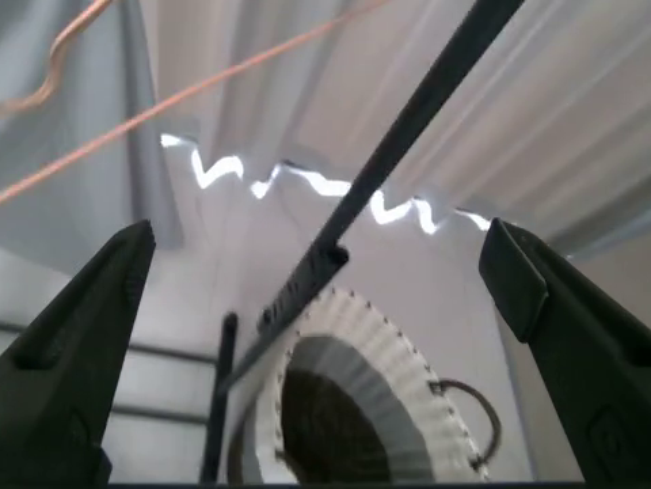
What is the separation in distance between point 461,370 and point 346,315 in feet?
2.301

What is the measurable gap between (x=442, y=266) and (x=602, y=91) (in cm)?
67.9

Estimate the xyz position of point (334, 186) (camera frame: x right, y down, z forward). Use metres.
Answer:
(0.026, -0.201, 1.518)

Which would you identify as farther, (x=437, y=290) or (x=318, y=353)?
(x=437, y=290)

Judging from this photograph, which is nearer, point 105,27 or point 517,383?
point 105,27

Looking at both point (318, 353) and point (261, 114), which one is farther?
point (261, 114)

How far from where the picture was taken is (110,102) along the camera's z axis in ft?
1.533

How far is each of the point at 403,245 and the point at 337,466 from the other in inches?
30.29

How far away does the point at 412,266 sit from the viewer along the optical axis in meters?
1.503

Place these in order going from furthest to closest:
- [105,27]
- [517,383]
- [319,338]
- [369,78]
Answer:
1. [517,383]
2. [369,78]
3. [319,338]
4. [105,27]

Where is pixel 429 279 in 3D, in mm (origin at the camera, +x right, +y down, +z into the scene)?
(344, 114, 1507)

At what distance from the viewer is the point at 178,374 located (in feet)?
3.438

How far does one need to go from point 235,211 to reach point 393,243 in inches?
21.81

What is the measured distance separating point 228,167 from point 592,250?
1116mm

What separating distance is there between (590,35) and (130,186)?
3.428ft

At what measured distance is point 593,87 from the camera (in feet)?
3.770

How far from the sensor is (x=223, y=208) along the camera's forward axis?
4.315ft

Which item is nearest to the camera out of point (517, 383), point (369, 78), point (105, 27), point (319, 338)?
point (105, 27)

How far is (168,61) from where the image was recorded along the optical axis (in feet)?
3.597

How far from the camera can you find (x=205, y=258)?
3.979ft

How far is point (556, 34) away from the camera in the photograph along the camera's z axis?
1.009 meters

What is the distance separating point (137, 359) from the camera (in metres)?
1.028

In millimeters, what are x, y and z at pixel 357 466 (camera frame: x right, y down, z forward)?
(70, 497, 986)
